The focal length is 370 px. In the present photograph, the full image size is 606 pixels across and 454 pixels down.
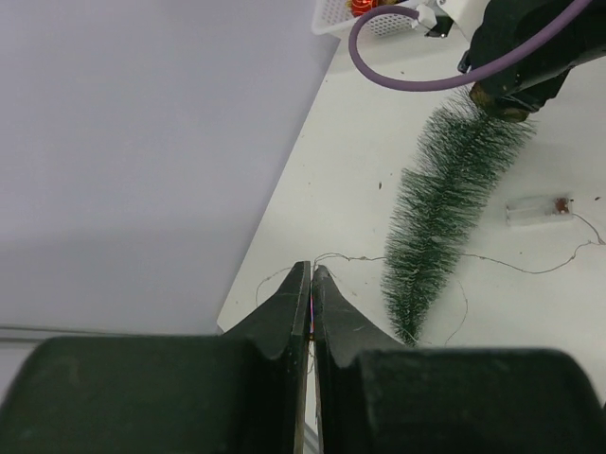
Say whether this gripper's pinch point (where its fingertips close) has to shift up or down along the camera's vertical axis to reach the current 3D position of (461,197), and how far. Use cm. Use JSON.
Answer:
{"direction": "up", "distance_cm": 6.1}

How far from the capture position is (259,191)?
883 mm

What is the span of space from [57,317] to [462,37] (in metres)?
0.904

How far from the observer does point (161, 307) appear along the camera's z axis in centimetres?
81.8

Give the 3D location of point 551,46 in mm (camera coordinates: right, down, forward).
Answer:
(172, -128, 258)

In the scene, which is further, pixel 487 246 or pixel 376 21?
pixel 376 21

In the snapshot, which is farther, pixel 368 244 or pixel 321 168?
pixel 321 168

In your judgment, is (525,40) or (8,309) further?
(8,309)

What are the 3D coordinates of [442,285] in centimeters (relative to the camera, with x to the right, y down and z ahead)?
(20.5, 8.8, 56.2)

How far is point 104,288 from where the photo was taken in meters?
0.728

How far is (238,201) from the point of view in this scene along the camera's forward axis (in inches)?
33.68

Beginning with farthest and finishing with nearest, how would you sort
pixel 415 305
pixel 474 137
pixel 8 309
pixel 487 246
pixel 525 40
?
pixel 8 309 > pixel 415 305 > pixel 487 246 > pixel 474 137 > pixel 525 40

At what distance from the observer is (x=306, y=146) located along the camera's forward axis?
86.4 cm

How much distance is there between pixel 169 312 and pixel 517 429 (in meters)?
0.888

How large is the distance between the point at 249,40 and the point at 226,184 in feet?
0.996

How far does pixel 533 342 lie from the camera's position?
464 millimetres

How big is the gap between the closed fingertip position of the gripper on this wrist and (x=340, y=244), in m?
0.572

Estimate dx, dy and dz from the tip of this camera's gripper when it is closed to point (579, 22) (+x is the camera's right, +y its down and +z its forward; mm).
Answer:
(187, -161, 104)

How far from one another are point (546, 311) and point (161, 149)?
68.5 cm

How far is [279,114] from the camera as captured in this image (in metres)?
0.850

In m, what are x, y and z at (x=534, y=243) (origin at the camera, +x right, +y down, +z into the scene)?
(0.304, 0.021, 0.492)

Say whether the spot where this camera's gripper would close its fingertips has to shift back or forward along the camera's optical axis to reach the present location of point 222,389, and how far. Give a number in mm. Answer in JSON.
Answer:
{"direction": "back", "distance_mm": 115}

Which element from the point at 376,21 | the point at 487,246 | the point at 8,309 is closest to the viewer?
the point at 487,246

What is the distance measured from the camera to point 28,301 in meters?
0.651

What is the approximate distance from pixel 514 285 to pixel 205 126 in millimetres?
620

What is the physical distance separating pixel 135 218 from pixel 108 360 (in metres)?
0.762

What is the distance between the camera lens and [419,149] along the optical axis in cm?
65.1
